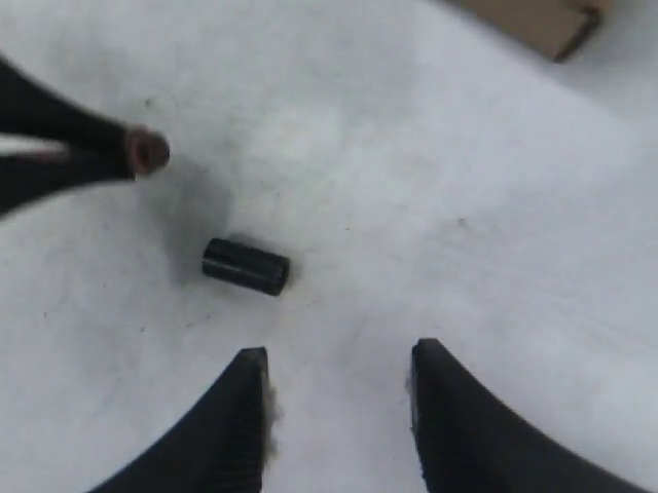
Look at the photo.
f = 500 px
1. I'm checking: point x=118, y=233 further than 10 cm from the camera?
yes
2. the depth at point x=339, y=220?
22.6 cm
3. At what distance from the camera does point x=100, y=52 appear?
24.0 cm
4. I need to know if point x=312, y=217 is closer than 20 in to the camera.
yes
